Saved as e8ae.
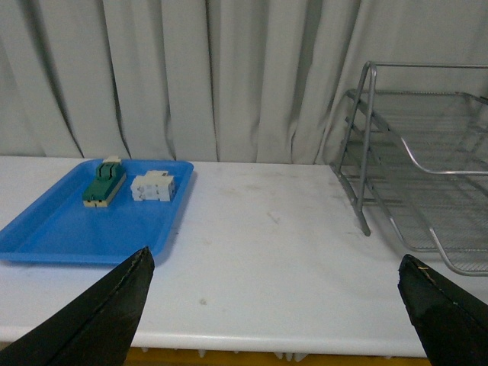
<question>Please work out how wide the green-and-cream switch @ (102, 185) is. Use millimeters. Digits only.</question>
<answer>56</answer>
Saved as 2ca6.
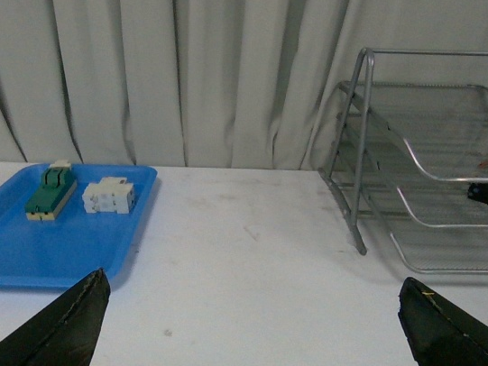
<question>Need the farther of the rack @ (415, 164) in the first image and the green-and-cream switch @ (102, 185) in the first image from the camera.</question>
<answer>green-and-cream switch</answer>
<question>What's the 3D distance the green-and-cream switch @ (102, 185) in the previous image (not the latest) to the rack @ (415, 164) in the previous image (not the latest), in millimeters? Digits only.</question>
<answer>549</answer>
